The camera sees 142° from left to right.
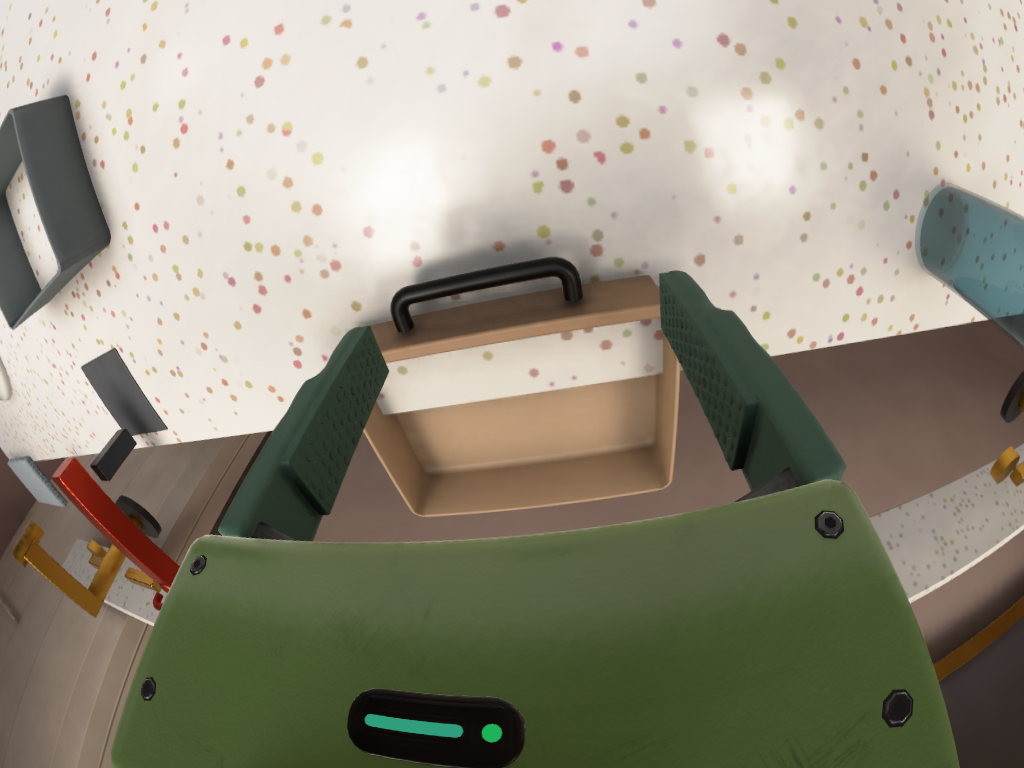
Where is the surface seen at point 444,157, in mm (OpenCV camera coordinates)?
(-34, -113, 183)

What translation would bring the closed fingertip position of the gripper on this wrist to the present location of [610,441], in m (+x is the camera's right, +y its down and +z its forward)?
(0.077, 0.067, 0.175)

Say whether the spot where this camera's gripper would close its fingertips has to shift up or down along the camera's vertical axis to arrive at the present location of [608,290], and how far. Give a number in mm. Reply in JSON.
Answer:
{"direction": "up", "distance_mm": 27}

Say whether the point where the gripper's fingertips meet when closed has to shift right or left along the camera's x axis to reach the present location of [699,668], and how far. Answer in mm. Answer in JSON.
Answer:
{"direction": "right", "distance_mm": 18}

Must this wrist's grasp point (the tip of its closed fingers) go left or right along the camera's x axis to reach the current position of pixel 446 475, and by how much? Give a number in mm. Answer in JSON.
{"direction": "left", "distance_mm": 56}

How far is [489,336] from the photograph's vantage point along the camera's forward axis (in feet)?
0.647

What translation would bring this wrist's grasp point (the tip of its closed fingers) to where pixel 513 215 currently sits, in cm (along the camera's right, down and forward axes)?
(0.0, -6.5, 5.6)

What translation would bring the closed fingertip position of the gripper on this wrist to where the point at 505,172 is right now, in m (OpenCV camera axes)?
(-0.004, -0.084, 0.042)

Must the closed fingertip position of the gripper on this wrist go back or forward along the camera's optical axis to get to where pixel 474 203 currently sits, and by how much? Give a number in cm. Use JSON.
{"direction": "forward", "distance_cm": 5.2}

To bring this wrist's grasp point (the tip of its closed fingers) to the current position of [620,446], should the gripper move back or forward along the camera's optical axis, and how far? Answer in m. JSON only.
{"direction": "forward", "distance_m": 0.176}

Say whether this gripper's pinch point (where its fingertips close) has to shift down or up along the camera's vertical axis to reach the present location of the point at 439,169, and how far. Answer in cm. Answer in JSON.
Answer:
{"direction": "up", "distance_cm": 8.6}

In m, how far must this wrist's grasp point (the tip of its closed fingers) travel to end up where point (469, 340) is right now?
0.058

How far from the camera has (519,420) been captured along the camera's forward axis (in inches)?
12.15

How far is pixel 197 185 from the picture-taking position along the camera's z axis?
0.182 m

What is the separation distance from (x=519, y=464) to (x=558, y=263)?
19.0cm

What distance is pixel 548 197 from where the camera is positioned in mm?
194

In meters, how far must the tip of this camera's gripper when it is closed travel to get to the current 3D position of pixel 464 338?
0.059

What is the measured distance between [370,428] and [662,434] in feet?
0.669

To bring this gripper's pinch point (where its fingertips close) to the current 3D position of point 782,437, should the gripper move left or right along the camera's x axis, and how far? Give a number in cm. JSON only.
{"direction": "right", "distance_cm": 5.0}

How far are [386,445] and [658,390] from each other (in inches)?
7.71
